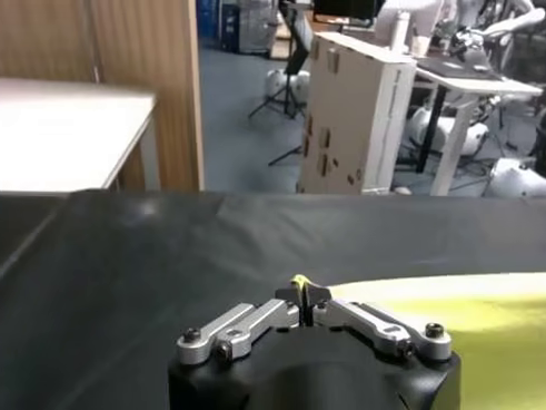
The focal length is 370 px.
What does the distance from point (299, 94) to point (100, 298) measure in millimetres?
3598

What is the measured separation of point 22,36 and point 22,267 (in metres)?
0.982

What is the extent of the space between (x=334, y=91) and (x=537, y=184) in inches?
48.40

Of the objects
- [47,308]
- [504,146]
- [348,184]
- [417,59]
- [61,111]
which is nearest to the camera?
[47,308]

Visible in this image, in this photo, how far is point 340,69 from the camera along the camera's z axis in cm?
133.6

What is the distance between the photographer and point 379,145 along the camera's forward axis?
1.173 metres

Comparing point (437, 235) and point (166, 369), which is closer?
point (166, 369)

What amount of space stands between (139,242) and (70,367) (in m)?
0.157

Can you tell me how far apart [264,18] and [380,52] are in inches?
202.74

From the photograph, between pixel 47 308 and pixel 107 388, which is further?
pixel 47 308

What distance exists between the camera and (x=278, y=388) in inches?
5.39

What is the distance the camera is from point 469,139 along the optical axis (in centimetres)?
271.6

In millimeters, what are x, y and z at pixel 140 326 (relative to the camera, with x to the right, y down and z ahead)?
(-115, 106, 322)

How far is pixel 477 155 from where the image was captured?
2.891 m

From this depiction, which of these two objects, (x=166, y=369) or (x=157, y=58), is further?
(x=157, y=58)

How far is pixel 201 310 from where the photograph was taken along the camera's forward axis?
34.2 centimetres

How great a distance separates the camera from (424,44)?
1658mm

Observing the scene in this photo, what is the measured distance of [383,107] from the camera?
43.67 inches

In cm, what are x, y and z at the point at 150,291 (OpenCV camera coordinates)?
(-11.8, 8.3, 35.8)

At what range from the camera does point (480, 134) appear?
2.719 metres

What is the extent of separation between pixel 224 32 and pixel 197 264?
6.716 metres

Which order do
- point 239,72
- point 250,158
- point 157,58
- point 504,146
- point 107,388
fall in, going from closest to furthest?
1. point 107,388
2. point 157,58
3. point 250,158
4. point 504,146
5. point 239,72

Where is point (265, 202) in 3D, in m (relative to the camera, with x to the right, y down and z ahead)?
(-0.010, -0.004, 0.506)
